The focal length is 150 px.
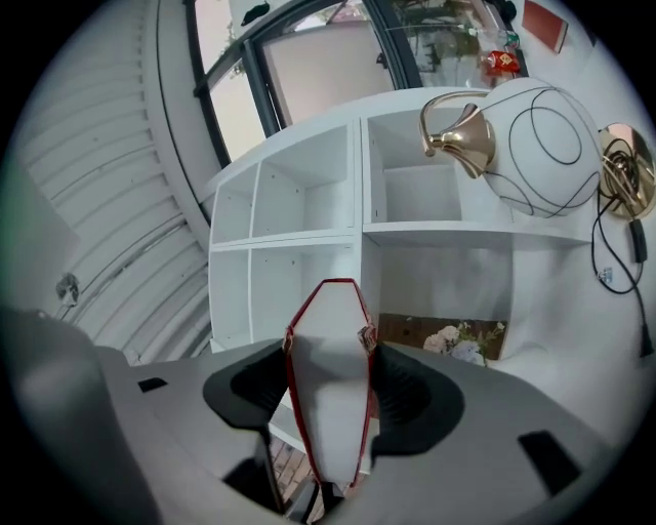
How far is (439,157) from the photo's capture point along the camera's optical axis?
381 mm

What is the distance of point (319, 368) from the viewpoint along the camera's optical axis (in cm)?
8.2

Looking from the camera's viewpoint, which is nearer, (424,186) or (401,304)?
(424,186)

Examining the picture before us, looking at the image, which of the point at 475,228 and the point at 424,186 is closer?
the point at 475,228

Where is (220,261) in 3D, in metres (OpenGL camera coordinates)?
(-0.511, 0.005, -0.630)

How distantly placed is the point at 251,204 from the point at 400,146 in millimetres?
740

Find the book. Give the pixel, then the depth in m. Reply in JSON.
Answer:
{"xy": [328, 338], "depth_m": 0.082}

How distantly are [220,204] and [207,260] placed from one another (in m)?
1.211

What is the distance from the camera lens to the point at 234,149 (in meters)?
1.115

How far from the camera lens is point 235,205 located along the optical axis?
2.207 feet

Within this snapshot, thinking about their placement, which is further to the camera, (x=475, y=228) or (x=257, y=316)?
(x=257, y=316)

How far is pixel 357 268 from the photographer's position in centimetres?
28.7

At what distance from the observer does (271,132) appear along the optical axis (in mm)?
848

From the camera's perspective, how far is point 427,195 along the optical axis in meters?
0.477

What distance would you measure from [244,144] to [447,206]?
5.155 ft

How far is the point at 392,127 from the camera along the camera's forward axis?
0.306 m

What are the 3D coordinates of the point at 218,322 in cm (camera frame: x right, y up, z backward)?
(-53.0, -28.0, -61.1)

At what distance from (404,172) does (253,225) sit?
21.29 inches
